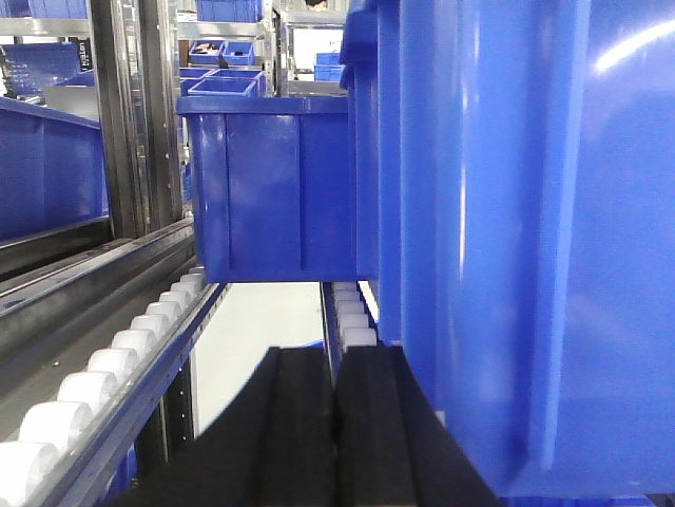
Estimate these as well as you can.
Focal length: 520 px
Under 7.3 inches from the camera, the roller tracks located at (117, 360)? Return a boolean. false
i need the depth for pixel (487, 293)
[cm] around 15.6 centimetres
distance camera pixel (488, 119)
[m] around 0.145 metres
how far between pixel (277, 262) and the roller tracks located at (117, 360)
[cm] around 20.5 centimetres
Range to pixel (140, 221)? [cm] around 85.2 centimetres
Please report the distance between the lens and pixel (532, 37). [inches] around 5.5 inches
